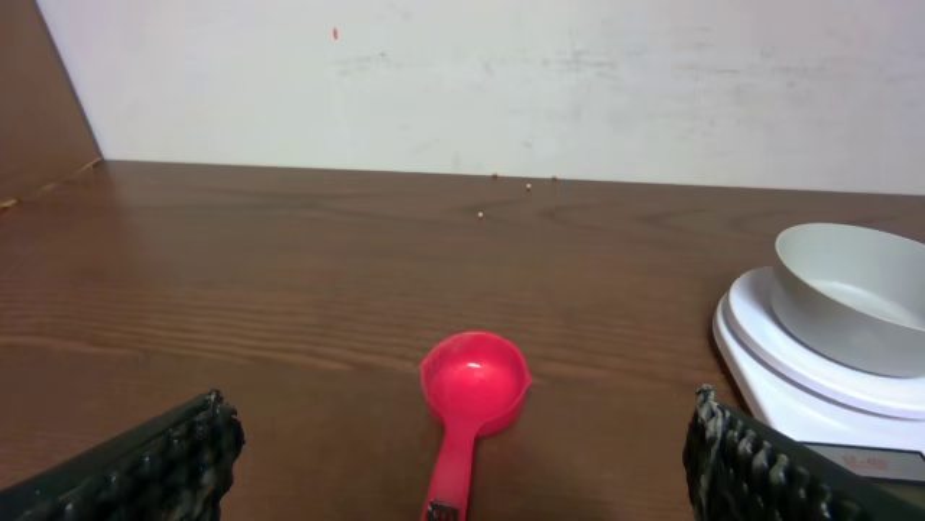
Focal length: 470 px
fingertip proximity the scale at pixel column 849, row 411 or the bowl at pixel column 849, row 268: scale
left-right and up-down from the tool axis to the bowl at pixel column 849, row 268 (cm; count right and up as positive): (27.6, -8.0)
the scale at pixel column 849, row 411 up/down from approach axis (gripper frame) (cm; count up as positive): -12.4
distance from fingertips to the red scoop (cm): 21.1
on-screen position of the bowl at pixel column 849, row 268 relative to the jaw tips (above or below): above
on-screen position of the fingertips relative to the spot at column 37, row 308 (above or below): below
